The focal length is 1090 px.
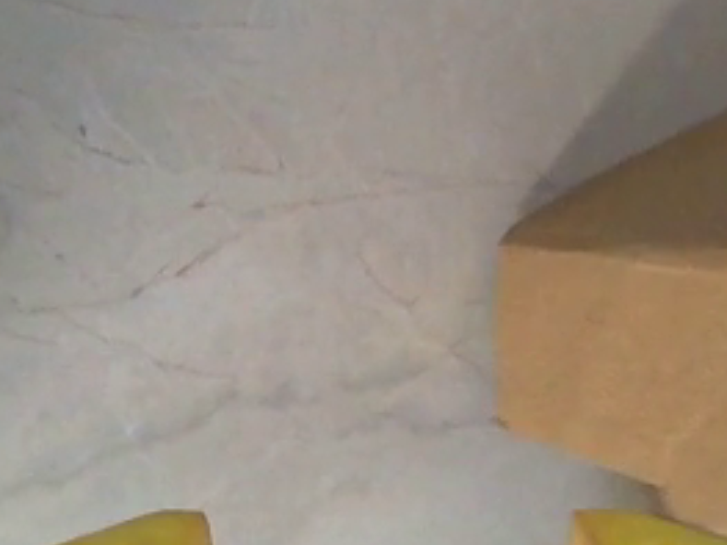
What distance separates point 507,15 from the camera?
21.6 cm

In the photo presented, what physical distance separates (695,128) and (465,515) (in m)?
0.101

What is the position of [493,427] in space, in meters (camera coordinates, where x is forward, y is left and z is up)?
(0.236, -0.028, -0.033)

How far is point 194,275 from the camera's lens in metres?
0.195

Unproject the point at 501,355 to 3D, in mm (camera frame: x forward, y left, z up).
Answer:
(229, -29, -17)

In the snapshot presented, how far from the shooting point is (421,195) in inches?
8.48

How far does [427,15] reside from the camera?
207mm

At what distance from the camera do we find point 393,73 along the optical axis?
20.6 cm

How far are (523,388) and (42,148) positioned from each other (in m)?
0.106

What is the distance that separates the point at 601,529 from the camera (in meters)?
0.086

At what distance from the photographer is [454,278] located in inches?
8.79

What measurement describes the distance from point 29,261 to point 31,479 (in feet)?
0.124

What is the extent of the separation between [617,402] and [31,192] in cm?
10.7

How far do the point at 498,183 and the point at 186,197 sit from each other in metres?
0.068

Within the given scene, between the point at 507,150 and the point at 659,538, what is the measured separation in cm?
14.6

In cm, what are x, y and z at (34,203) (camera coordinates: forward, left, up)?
(17.9, 5.4, 1.2)

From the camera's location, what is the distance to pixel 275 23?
19.2cm

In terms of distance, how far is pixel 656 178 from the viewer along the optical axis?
21.6 centimetres
